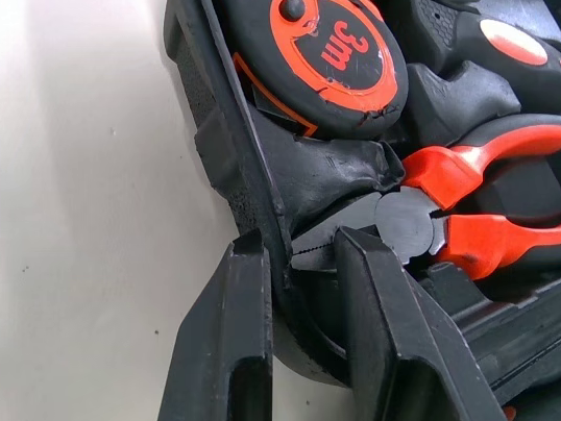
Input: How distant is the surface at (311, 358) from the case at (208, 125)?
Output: 6.2 centimeters
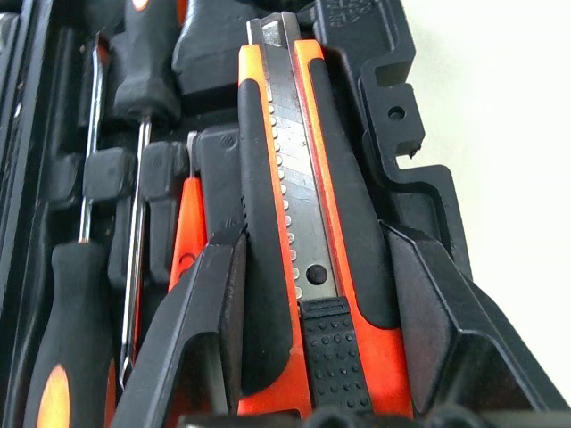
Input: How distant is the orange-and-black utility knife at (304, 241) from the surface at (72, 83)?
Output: 13.0 centimeters
